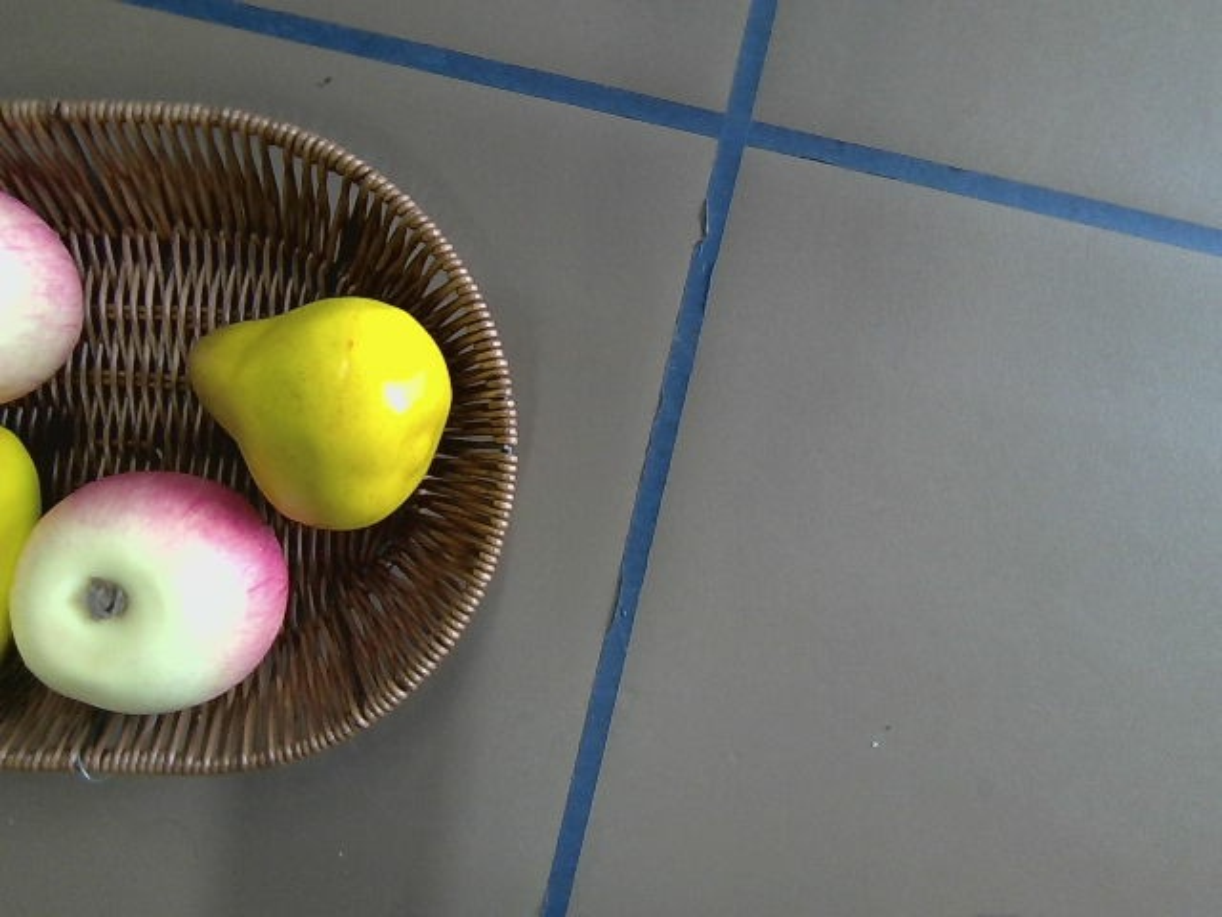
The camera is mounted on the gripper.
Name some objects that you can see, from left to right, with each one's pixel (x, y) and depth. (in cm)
- yellow pear: [20, 484], 30.1 cm
- pink and white apple: [41, 287], 29.7 cm
- pink and white apple: [136, 593], 27.0 cm
- brown wicker basket: [180, 222], 33.0 cm
- yellow pear: [337, 409], 26.7 cm

